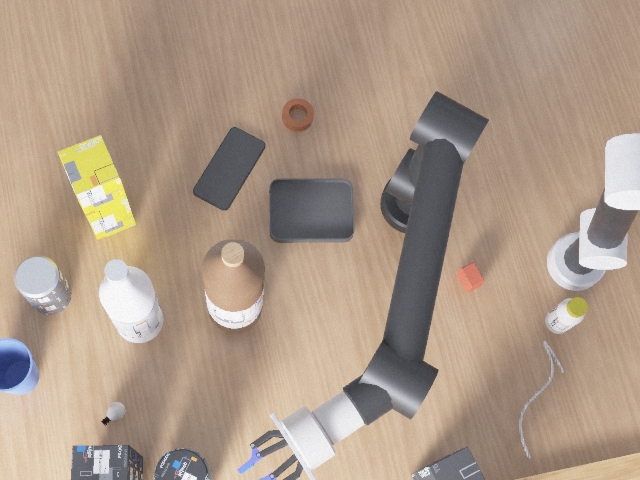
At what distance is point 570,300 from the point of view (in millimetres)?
1538

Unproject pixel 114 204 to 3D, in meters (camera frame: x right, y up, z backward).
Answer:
(-0.314, 0.054, -1.506)

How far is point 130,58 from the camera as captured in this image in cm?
171.9

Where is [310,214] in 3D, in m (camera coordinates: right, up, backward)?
(-0.016, 0.043, -1.655)

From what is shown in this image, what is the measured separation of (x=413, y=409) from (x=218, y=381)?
0.374 m

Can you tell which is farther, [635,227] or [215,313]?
[635,227]

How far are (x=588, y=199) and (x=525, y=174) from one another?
116mm

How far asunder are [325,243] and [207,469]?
442 millimetres

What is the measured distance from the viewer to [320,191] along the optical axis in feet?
5.475

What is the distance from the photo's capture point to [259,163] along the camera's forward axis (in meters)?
1.679

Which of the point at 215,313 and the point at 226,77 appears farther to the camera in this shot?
the point at 226,77

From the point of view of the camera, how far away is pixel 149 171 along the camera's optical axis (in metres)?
1.661

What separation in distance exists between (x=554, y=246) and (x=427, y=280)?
373 millimetres

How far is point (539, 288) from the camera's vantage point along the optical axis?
5.411 ft

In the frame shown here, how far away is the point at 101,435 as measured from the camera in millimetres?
1528

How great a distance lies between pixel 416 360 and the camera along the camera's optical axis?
1.342 meters

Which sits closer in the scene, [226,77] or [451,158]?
[451,158]
